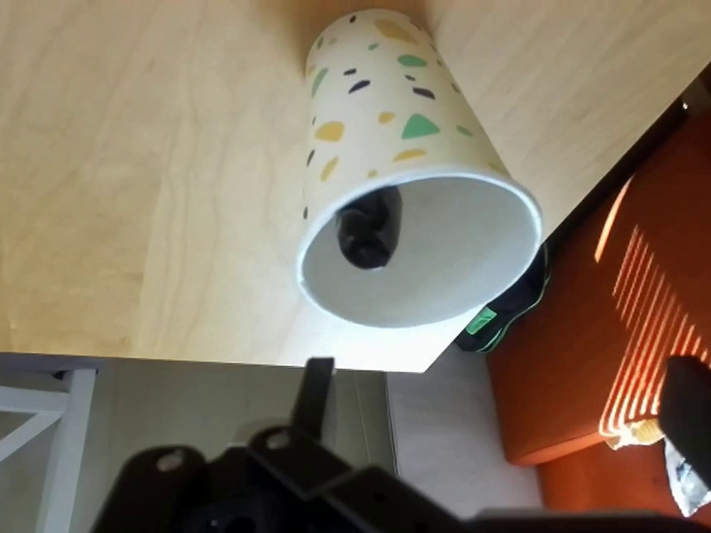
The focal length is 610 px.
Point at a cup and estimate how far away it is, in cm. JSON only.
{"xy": [392, 124], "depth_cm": 19.5}
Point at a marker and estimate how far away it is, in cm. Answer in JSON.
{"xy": [365, 235], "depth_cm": 17.1}
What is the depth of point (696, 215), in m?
0.982
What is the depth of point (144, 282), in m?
0.360
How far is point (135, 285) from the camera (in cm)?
36.1
